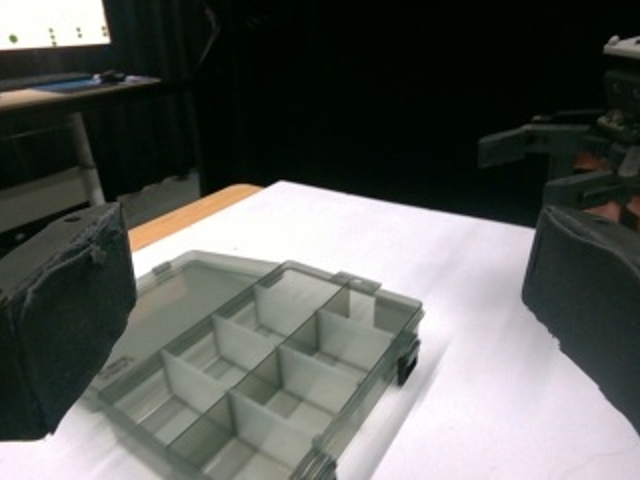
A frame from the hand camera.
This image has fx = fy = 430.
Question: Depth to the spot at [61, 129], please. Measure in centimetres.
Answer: Roughly 199.7 centimetres.

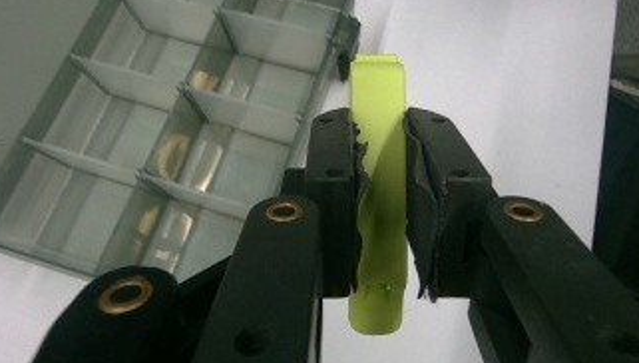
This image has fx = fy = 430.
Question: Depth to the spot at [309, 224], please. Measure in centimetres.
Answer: Roughly 7.2 centimetres.

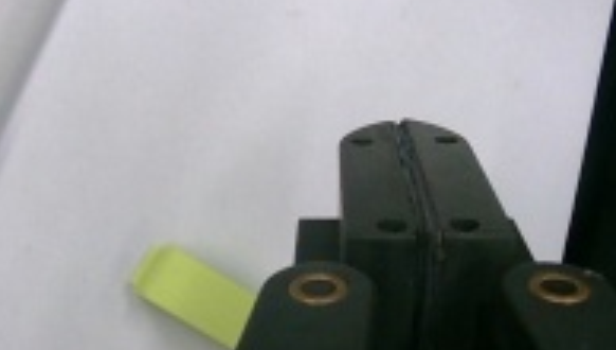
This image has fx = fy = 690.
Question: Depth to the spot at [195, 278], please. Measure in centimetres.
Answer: Roughly 15.2 centimetres.

